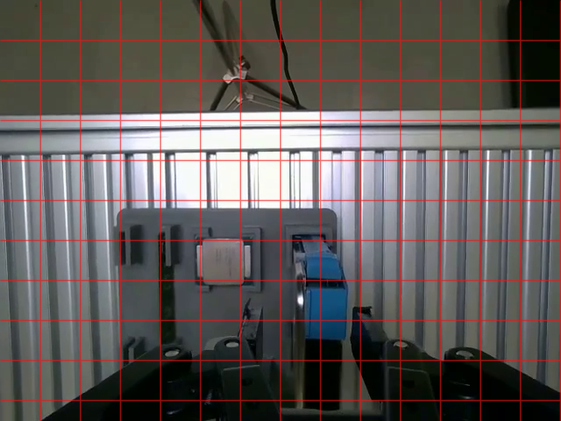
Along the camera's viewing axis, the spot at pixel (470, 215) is 329 mm out.
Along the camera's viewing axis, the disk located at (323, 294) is 175 mm out.
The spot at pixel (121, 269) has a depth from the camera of 326 mm.
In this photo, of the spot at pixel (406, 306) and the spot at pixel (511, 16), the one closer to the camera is the spot at pixel (406, 306).
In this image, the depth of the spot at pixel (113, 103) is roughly 1120 mm.
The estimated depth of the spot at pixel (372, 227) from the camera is 328 mm.
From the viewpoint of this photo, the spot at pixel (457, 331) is 331 mm away.
